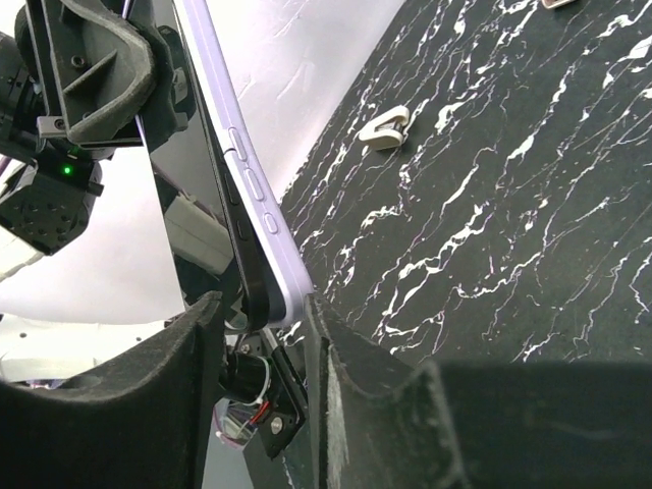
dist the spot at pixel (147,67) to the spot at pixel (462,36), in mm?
504

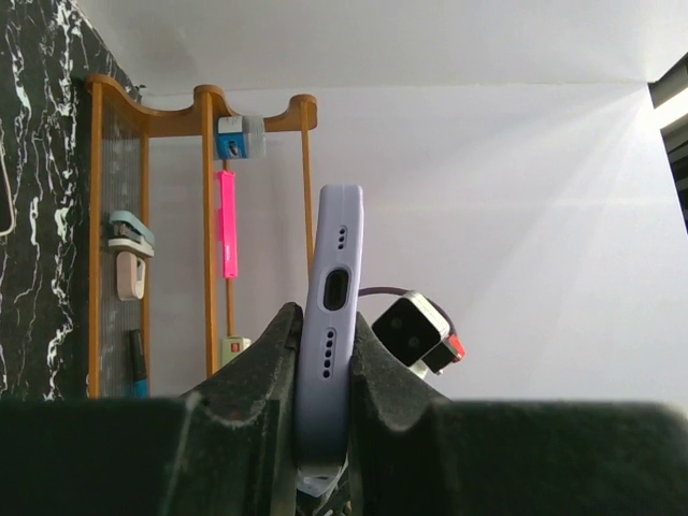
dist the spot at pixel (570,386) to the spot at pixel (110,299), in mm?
740

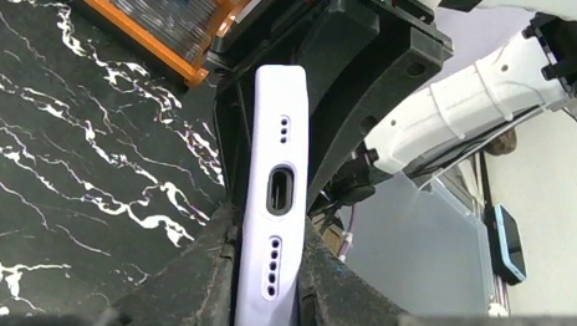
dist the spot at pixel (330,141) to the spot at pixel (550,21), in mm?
346

